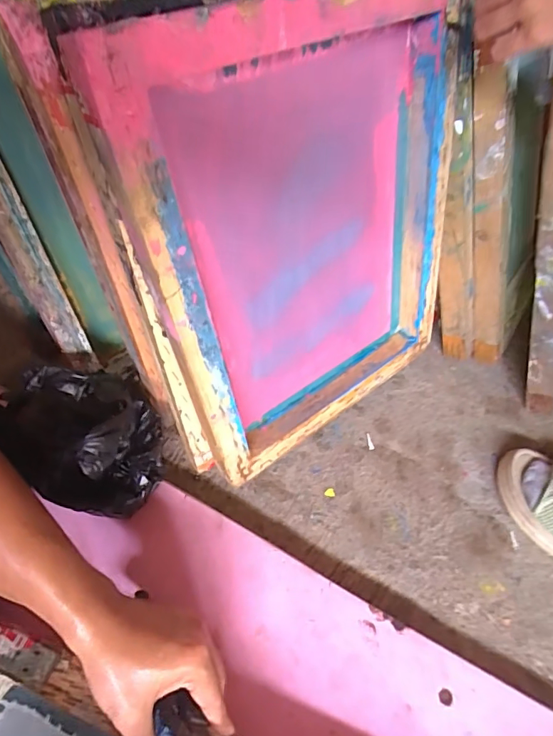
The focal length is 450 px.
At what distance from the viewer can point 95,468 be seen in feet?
1.494

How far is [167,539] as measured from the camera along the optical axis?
0.508 metres

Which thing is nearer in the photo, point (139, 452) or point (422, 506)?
point (139, 452)

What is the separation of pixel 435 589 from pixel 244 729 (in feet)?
0.799

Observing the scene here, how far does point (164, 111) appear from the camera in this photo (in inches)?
12.65

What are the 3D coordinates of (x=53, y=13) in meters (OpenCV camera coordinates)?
(-0.148, -0.236, 0.279)

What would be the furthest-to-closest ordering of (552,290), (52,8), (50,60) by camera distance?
(552,290), (50,60), (52,8)

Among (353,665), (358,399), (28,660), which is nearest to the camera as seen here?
(28,660)

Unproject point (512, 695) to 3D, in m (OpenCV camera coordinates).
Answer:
(0.230, 0.318, 0.460)

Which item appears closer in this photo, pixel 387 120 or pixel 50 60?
pixel 50 60

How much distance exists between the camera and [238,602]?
0.485 metres

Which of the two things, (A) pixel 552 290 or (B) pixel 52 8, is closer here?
(B) pixel 52 8

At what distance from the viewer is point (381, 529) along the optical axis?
0.562 m

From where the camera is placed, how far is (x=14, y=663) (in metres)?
0.401

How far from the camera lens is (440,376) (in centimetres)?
70.8

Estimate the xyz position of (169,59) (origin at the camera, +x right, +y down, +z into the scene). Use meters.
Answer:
(-0.072, -0.210, 0.288)

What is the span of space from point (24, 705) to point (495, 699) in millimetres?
440

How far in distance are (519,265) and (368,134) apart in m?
0.459

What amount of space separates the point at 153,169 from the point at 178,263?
3.00 inches

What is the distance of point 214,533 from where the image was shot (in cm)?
51.3

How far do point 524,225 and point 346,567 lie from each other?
639 mm

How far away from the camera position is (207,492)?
0.570m

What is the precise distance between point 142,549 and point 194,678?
0.160 metres
